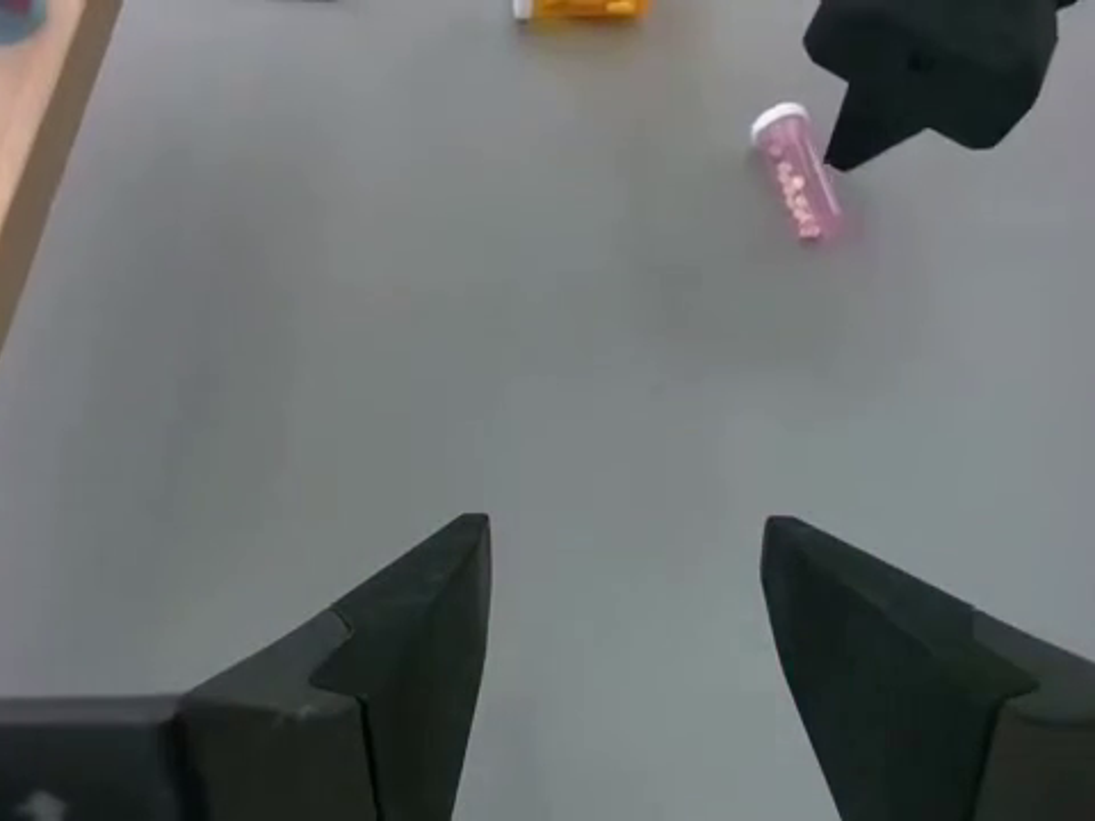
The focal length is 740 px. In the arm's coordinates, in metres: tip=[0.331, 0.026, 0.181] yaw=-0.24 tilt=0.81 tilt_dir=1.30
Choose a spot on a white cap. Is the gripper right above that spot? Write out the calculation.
White cap: pixel (788, 110)
Going straight down, the gripper lands at: (574, 690)
Offset right in the image ≈ 0.108 m
Offset up in the image ≈ 0.275 m
Image right, in the arm's axes = (cos(yaw), sin(yaw)) = (cos(-0.24), sin(-0.24)) = (0.971, -0.238)
Image up, in the arm's axes = (-sin(yaw), cos(yaw)) = (0.238, 0.971)
Move = offset right · image right + offset up · image up = 0.108 · (0.971, -0.238) + 0.275 · (0.238, 0.971) = (0.170, 0.241) m
Goal = tip + move = (0.331, 0.026) + (0.170, 0.241) = (0.501, 0.267) m
Distance to move = √(0.170² + 0.241²) = 0.295 m
Lined up (within 0.02 m)? 0.295 ≥ 0.02, so no
